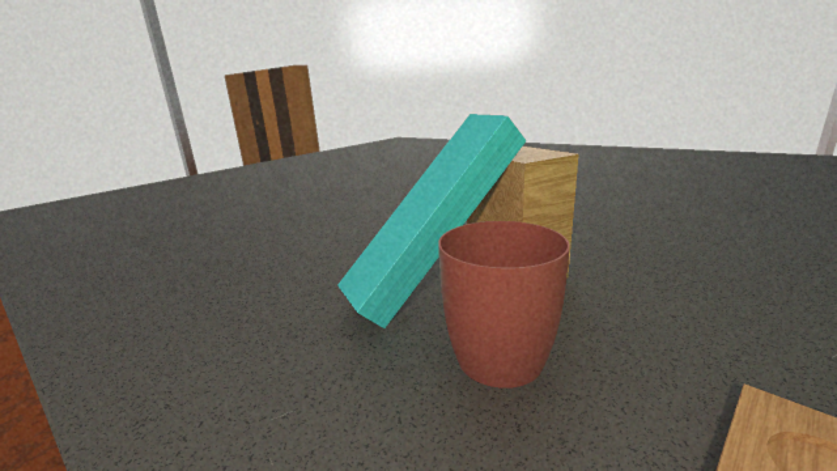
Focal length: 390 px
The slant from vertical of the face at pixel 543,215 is 0°.
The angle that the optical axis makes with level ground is 21°.
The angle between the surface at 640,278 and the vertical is 90°.
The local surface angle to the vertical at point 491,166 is 0°.
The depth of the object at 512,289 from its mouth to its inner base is 8 centimeters.
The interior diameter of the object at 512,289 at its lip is 7 centimeters.
